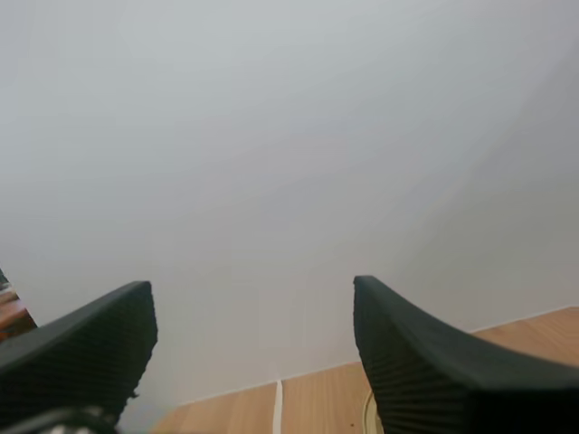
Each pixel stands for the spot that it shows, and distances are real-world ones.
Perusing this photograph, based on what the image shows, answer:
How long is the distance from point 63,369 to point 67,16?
50.1 centimetres

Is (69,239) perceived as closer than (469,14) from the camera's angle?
No

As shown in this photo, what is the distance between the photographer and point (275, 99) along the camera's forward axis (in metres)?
0.453

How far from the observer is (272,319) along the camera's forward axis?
0.542m

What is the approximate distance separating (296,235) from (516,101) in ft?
1.103

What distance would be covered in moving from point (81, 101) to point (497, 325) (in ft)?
2.187

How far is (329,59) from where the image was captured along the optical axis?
1.448 feet

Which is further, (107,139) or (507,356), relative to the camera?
(107,139)

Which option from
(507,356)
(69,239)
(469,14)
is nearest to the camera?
(507,356)

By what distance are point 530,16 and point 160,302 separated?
62.9 cm

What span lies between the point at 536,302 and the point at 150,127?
60.2cm

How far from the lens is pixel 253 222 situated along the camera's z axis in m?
0.500

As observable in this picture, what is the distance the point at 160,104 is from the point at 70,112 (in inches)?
4.78

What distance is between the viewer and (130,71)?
0.444m

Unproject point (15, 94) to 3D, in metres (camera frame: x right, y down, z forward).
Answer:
(-0.361, -0.157, 0.449)

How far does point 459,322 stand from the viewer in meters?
0.529

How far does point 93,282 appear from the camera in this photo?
0.531 m

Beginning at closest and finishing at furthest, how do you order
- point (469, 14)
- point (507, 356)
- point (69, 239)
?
1. point (507, 356)
2. point (469, 14)
3. point (69, 239)

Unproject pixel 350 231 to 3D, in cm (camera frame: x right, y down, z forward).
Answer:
(7.7, 2.1, 50.0)

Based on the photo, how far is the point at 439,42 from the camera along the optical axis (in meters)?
0.432

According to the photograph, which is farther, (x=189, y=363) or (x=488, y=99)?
(x=189, y=363)

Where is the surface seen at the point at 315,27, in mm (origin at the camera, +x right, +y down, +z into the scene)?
(24, -232, 430)

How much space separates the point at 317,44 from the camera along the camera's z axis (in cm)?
43.5
